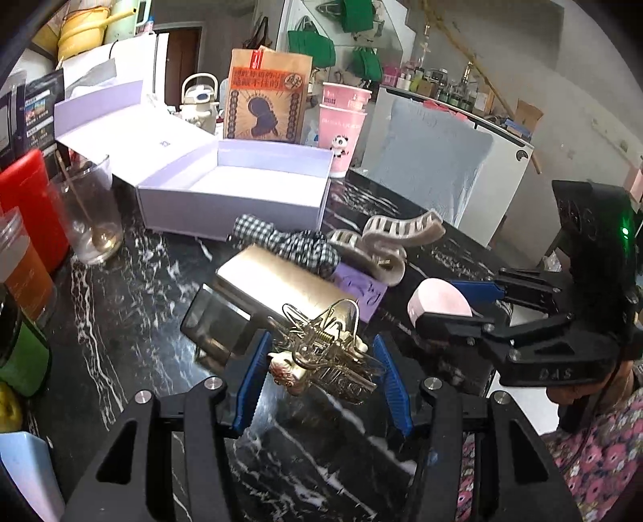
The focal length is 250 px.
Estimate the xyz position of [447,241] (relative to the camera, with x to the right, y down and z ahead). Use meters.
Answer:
(0.193, -0.046, 0.339)

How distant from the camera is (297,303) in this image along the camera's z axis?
0.165 metres

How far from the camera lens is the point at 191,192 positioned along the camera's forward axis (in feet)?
0.733

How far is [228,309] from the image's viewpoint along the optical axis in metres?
0.147

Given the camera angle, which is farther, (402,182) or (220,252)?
(402,182)

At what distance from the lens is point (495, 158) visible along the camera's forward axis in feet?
3.746

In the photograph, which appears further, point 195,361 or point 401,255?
point 401,255

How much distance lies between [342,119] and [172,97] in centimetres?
389.4

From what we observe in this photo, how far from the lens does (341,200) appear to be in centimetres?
37.3

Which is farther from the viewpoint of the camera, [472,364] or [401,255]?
[401,255]

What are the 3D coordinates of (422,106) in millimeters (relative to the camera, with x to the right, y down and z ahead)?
(417, -678, 783)

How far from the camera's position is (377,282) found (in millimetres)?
226

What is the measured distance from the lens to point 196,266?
0.743 feet

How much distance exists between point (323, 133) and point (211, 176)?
0.211 metres

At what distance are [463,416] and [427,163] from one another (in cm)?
95.7

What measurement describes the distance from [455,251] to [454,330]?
241mm

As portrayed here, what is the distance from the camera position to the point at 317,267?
0.639 ft

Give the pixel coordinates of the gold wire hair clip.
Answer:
[322,353]
